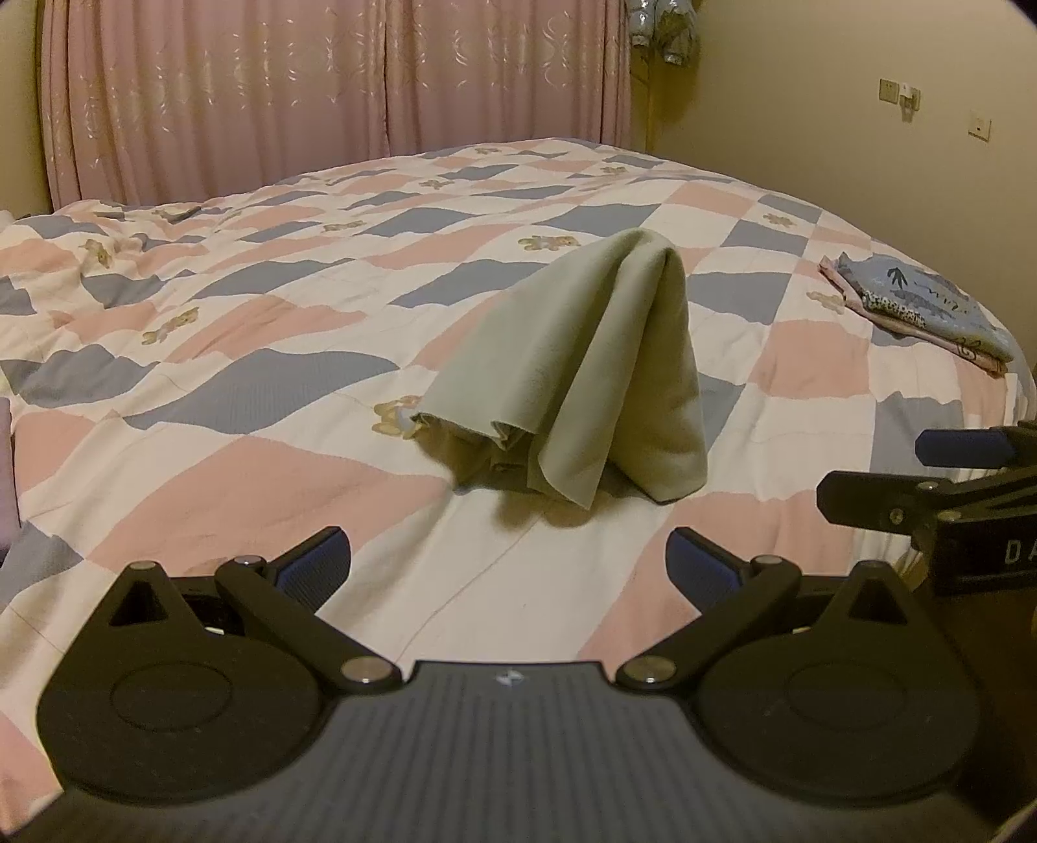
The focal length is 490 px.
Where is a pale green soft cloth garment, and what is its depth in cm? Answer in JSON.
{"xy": [577, 373], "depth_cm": 23.4}
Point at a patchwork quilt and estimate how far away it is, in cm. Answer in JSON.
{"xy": [210, 370], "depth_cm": 36.1}
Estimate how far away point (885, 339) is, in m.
0.423
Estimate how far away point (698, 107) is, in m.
1.866
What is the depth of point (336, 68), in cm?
140.7
